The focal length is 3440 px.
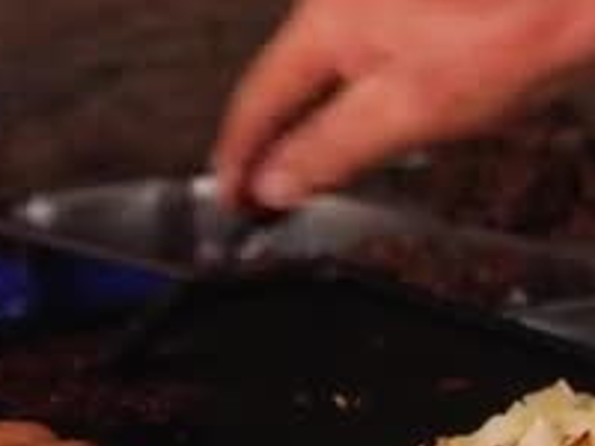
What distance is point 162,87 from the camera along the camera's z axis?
4.60m

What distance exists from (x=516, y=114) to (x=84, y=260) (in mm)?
1569

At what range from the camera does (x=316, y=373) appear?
11.0 feet

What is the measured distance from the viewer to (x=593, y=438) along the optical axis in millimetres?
2889

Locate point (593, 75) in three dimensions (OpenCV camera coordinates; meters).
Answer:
(0.24, -0.12, 2.80)

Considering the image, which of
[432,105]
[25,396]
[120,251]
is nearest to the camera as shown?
[432,105]

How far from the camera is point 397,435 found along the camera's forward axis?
3206 millimetres

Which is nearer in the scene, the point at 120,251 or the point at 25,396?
the point at 25,396

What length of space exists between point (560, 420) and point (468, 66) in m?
0.36

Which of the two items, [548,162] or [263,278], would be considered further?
[548,162]

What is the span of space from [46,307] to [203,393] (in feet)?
3.24

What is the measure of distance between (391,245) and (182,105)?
1.26ft

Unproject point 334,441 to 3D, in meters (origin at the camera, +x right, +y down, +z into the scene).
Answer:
(0.03, 0.20, 3.18)

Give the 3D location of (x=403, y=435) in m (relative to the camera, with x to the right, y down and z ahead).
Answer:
(0.10, 0.20, 3.21)

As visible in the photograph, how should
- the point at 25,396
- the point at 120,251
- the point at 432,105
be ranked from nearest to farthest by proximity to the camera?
the point at 432,105, the point at 25,396, the point at 120,251

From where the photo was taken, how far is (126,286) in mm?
4255

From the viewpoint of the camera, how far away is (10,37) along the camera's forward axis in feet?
14.5

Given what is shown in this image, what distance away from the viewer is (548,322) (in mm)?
4082

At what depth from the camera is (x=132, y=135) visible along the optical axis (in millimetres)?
4605

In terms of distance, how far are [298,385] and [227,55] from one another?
1357mm

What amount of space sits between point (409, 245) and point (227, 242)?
0.92 feet

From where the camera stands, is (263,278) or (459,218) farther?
(459,218)

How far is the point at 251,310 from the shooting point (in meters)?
3.52
